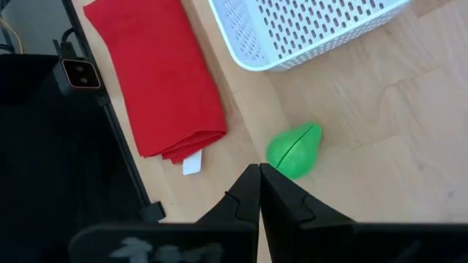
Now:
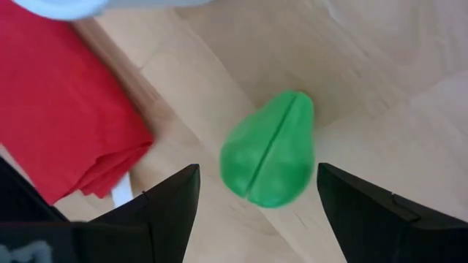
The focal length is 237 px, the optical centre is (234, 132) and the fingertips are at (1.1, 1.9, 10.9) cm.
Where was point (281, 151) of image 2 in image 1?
[299, 149]
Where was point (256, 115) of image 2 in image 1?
[289, 131]
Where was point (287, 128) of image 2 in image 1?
[306, 137]
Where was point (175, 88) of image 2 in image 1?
[248, 107]
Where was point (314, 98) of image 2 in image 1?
[323, 131]
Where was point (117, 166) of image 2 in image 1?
[197, 143]
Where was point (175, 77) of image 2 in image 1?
[251, 102]
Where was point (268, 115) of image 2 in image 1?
[296, 131]
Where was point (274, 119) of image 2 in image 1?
[299, 133]
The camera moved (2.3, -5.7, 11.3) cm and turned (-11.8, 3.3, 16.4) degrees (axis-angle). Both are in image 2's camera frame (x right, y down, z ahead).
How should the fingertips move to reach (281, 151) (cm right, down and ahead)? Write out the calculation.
Same point in image 1: (299, 149)
Lens distortion: small
With the camera's turn undone = (299, 149) rotated by (11.8, -3.3, -16.4) degrees = (281, 84)
Shift in y = 84 - 151 = -67 px
Pixels from centre = 84 - 132 = -48 px
Depth = (focal length · move down - pixels from centre · move ahead) / shift = (237 · (-5.7) - (-48) · 11.3) / (-67) = (-1350.9 - (-542.4)) / (-67) = -808.5 / (-67) = 12.1 cm
Right of the camera = (x - centre x) · depth / focal length = (281 - 234) · 12.1 / 237 = 2.4 cm
Down from the camera = (y - centre y) · depth / focal length = (151 - 132) · 12.1 / 237 = 1.0 cm
Offset = (right, down, depth) - fingertips = (2.4, 1.0, 12.1) - (1.1, 1.9, 10.9) = (1.3, -0.9, 1.2) cm
Between the fingers? maybe
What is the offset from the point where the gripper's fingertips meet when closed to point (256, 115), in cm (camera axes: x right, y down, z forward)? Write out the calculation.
Same point in image 1: (289, 131)
Lens distortion: small
With the camera's turn undone = (289, 131) rotated by (11.8, -3.3, -16.4) degrees = (267, 68)
Shift in y = 68 - 115 = -47 px
Pixels from centre = 68 - 132 = -64 px
Depth = (focal length · move down - pixels from centre · move ahead) / shift = (237 · (-5.7) - (-64) · 11.3) / (-47) = (-1350.9 - (-723.2)) / (-47) = -627.7 / (-47) = 13.4 cm
Right of the camera = (x - centre x) · depth / focal length = (256 - 234) · 13.4 / 237 = 1.2 cm
Down from the camera = (y - centre y) · depth / focal length = (115 - 132) · 13.4 / 237 = -1.0 cm
Offset = (right, down, depth) - fingertips = (1.2, -1.0, 13.4) - (1.1, 1.9, 10.9) = (0.1, -2.9, 2.5) cm
Between the fingers? no
